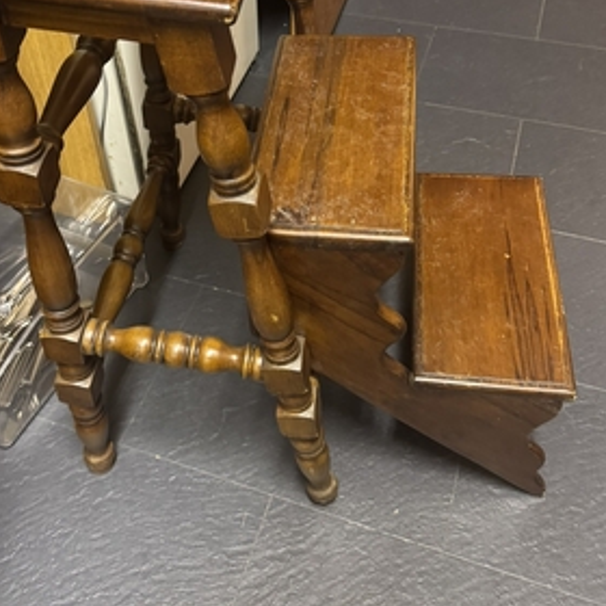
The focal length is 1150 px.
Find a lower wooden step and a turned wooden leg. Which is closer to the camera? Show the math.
Lower wooden step: pixel (490, 321), depth ~ 126.9 cm
Turned wooden leg: pixel (249, 239), depth ~ 105.8 cm
Depths: 105.8 < 126.9
Closer to the camera: turned wooden leg
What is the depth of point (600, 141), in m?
1.792
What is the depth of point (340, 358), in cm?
124.7
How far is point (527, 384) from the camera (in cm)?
119.9
